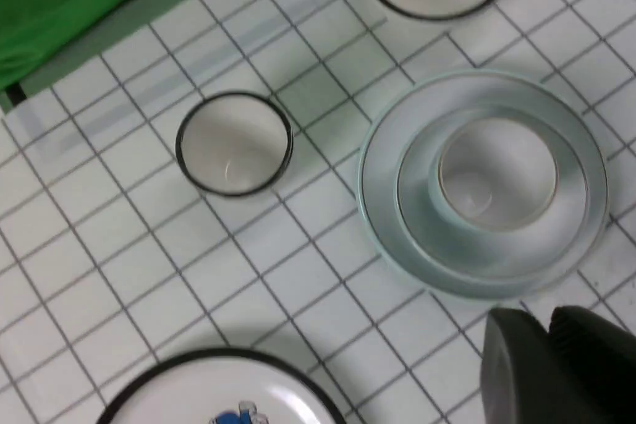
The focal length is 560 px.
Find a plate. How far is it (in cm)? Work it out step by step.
Location: (485, 91)
Edge pixels: (358, 185), (607, 185)
Span in the image = 607 - 358 = 249 px
Real span ≈ 17.7 cm
Depth = focal length * real span / span in the image = 560 * 17.7 / 249 = 39.8 cm
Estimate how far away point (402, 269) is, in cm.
39.1
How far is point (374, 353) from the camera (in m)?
0.400
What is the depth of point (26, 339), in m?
0.411
